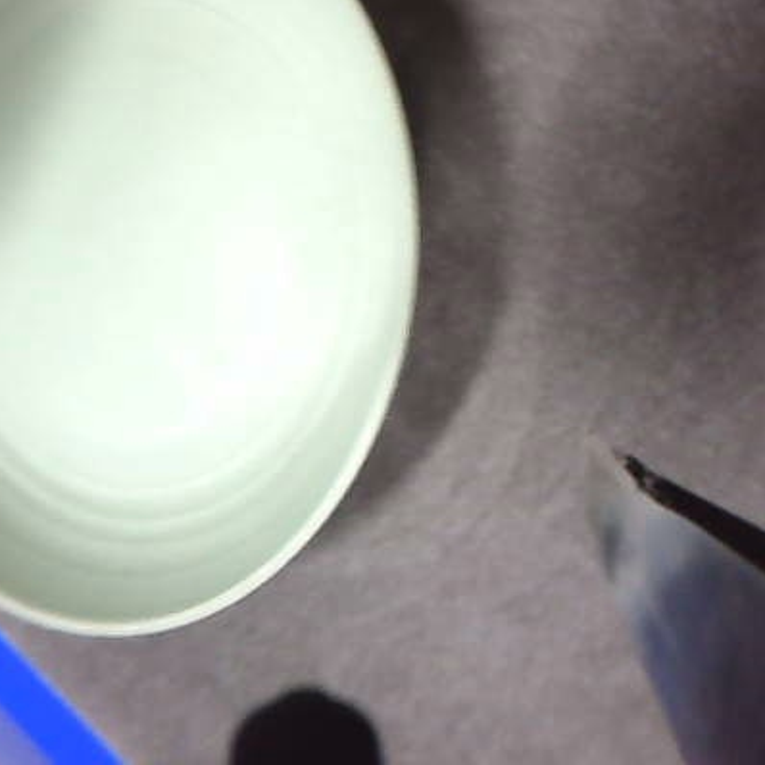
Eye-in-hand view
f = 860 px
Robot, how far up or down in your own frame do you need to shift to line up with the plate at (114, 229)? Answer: up 0.4 cm
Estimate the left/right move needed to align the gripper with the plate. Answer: left 4.9 cm
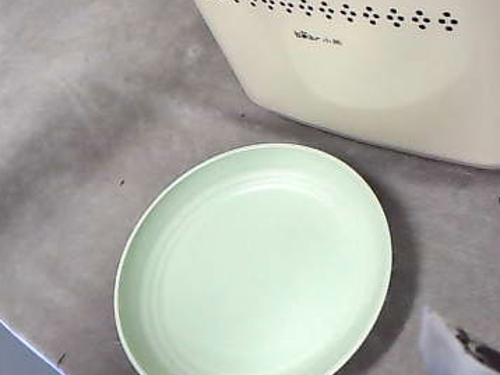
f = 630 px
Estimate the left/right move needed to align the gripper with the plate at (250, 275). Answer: right 2.7 cm
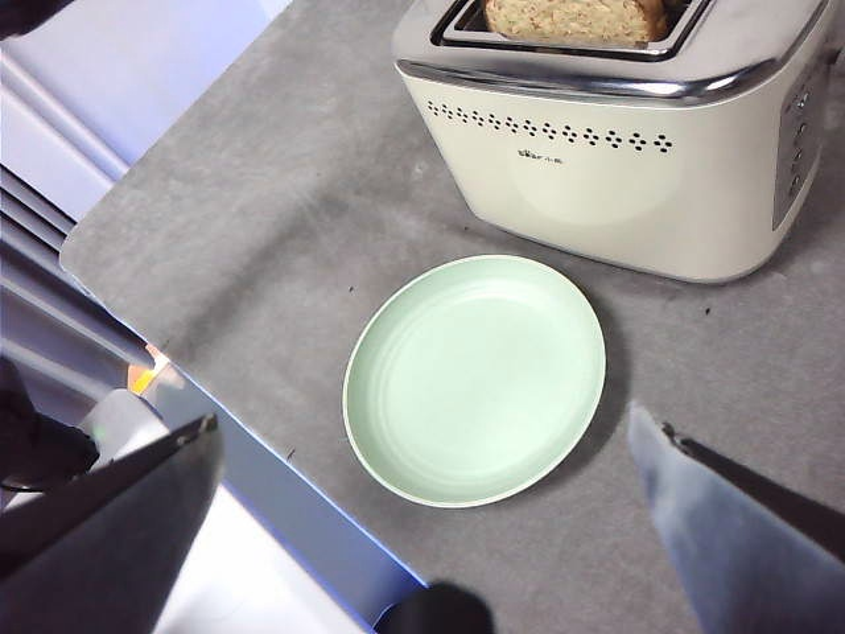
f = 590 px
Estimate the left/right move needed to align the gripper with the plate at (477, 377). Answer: right 3.4 cm
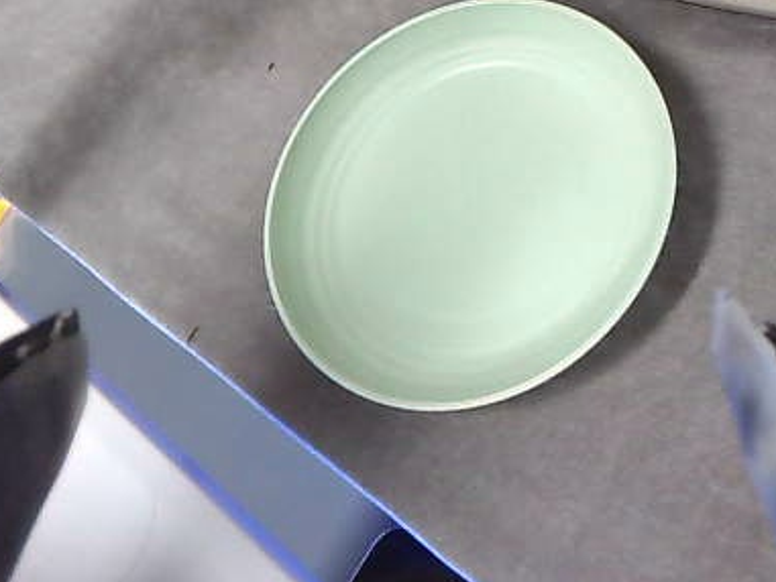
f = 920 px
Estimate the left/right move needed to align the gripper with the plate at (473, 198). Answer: right 3.0 cm
